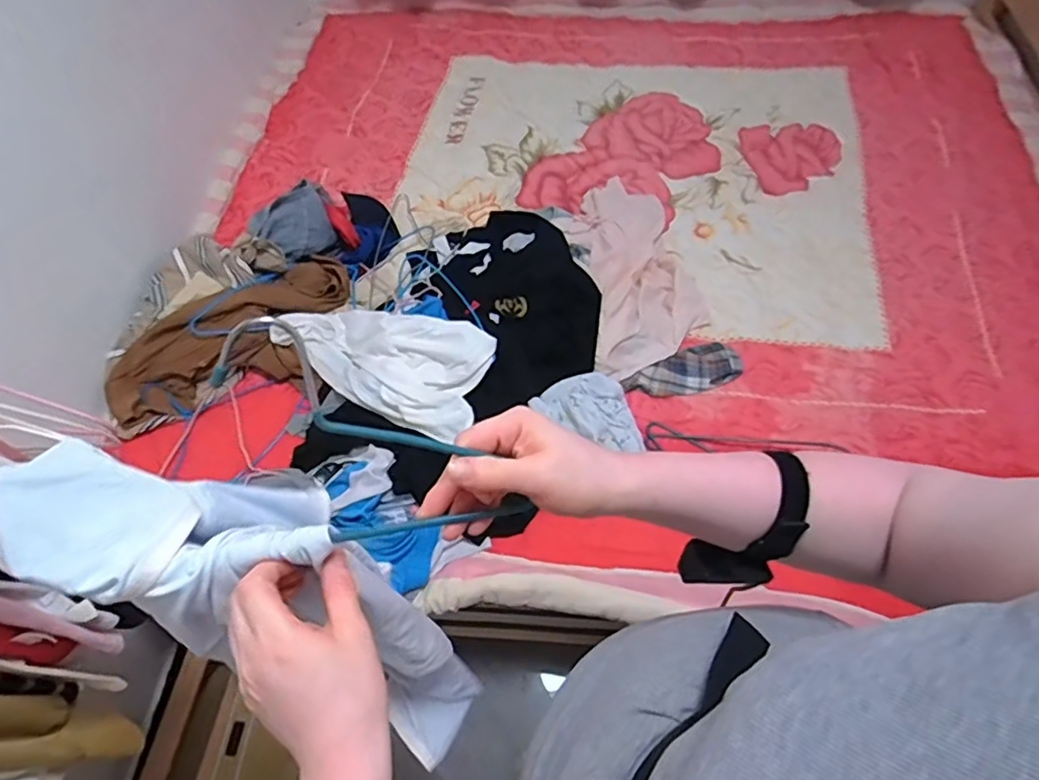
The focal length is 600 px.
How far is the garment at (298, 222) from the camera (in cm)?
126.5
